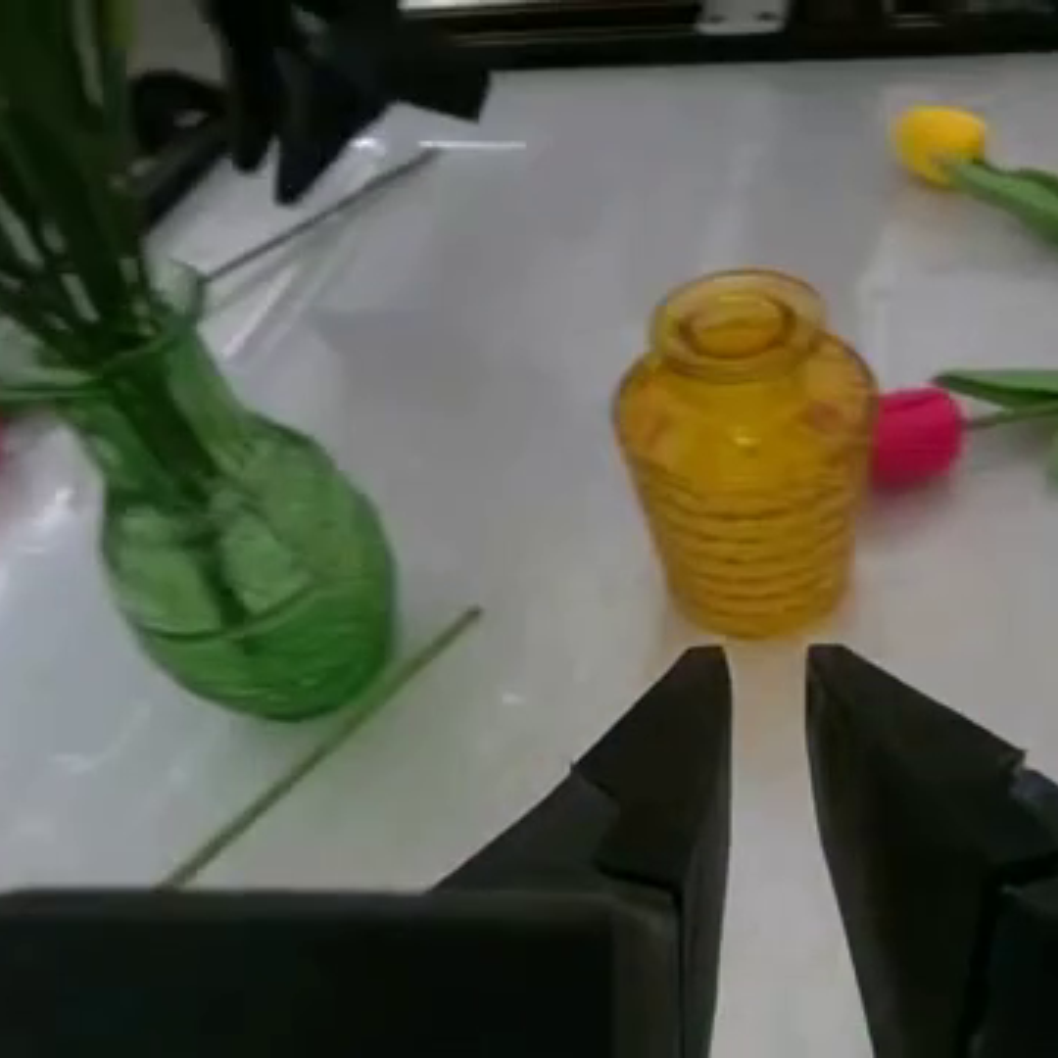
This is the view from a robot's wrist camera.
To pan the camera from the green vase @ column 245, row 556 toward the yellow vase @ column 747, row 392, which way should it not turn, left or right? left
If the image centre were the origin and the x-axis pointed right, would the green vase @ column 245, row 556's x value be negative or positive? negative
